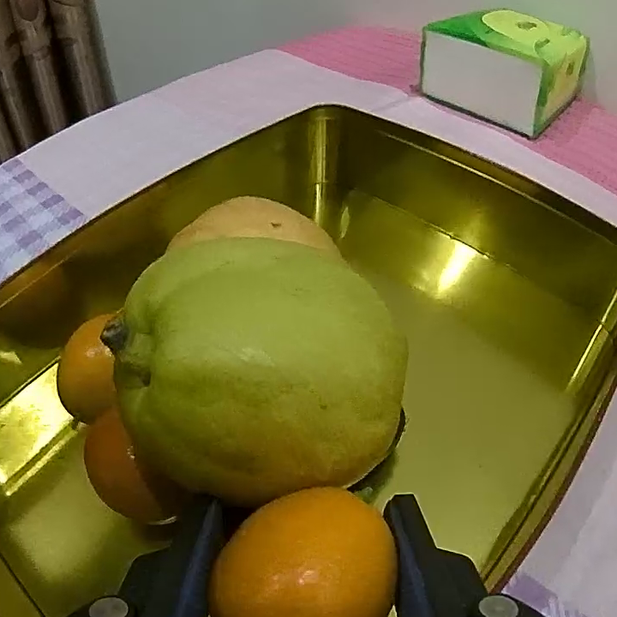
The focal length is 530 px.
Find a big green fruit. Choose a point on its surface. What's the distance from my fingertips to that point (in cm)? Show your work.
Where the fingertips would meet: pixel (305, 520), depth ≈ 12.9 cm
Big green fruit: pixel (259, 359), depth ≈ 9.7 cm
Forward = object depth − fingertip depth = 9.7 − 12.9 = -3.2 cm
Right of the fingertips ≈ -0.9 cm
Down from the fingertips ≈ -3.9 cm
Straight-line distance = √(forward² + right² + down²) = √((-3.2)² + (-0.9)² + (-3.9)²) = 5.1 cm
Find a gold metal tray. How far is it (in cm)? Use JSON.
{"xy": [520, 297], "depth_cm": 21.7}
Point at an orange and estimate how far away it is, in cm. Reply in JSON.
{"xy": [302, 584], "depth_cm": 8.6}
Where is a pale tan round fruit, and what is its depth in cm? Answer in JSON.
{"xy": [249, 216], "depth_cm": 17.0}
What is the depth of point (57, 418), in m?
0.186
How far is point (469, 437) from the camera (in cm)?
17.9
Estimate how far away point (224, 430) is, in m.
0.098
